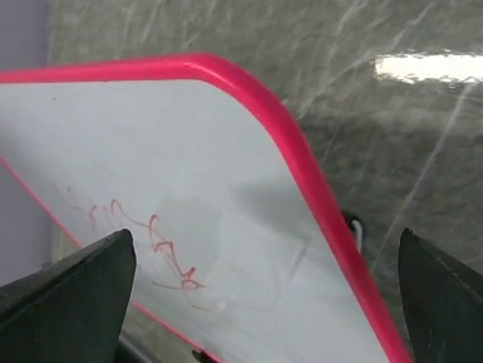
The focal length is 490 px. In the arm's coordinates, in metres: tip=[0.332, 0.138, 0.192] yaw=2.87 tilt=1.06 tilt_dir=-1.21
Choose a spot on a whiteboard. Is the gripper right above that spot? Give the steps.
Whiteboard: at (173, 148)
Spot straight below the gripper: (287, 238)
Offset right in the picture ≈ -0.037 m
Offset up in the picture ≈ 0.027 m
Picture right, in the arm's axes = (cos(yaw), sin(yaw)) = (cos(2.87), sin(2.87)) = (-0.963, 0.268)
Picture up, in the arm's axes = (-sin(yaw), cos(yaw)) = (-0.268, -0.963)
Move = offset right * picture right + offset up * picture up = -0.037 * (-0.963, 0.268) + 0.027 * (-0.268, -0.963) = (0.028, -0.036) m
Target = tip + move = (0.332, 0.138) + (0.028, -0.036) = (0.360, 0.102) m
Length of the move = sqrt(0.028^2 + (-0.036)^2) = 0.046 m
Lined up (within 0.02 m)? 0.046 >= 0.02, so no
